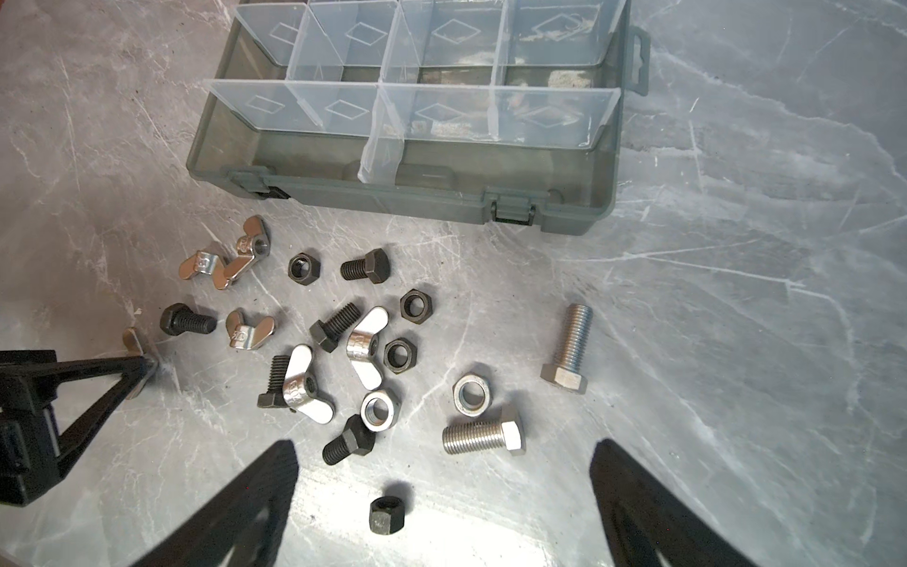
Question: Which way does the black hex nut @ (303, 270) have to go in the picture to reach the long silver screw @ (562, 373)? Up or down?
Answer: Down

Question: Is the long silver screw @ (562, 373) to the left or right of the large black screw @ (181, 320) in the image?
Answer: Right

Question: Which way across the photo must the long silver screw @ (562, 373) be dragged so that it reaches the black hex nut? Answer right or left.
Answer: Left

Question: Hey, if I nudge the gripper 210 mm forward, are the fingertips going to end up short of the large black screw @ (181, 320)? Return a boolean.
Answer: False

